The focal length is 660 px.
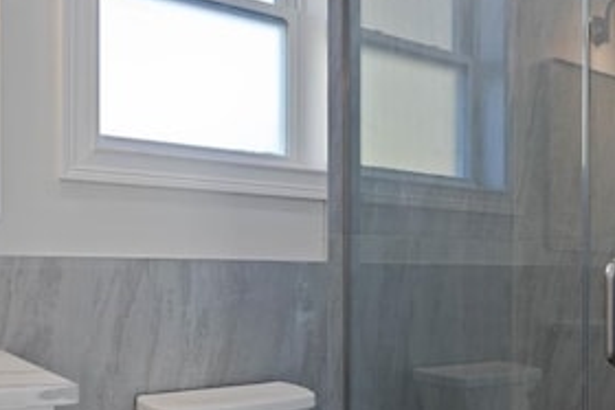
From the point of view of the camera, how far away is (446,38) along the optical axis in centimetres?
212

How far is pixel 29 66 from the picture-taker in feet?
4.88

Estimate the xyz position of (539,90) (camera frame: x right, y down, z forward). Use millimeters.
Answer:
(669, -321, 2084)

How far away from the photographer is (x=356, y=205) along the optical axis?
2066 millimetres

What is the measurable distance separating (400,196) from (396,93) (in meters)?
0.31

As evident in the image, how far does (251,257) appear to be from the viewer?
1802mm

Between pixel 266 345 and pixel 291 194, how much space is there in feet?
1.43

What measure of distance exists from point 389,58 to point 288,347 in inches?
36.6

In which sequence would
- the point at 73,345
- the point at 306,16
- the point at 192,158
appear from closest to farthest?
the point at 73,345, the point at 192,158, the point at 306,16

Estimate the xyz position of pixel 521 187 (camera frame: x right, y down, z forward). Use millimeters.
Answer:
(615, -39, 2023)

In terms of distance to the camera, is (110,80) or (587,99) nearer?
(110,80)

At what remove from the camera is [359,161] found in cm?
209

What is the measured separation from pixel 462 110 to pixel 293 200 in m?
0.59

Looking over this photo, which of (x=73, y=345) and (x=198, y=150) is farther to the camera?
(x=198, y=150)

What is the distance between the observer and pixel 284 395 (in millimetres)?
1596

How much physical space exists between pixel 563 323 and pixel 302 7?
118 centimetres

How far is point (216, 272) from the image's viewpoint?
1.71 meters

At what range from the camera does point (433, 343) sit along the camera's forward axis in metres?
1.99

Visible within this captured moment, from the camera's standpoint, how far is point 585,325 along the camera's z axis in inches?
71.6

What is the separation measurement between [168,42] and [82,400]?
3.14 feet

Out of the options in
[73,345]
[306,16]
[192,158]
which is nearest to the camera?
[73,345]

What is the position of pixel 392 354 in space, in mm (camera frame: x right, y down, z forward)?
(252, 460, 1993)

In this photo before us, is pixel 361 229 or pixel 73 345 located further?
pixel 361 229
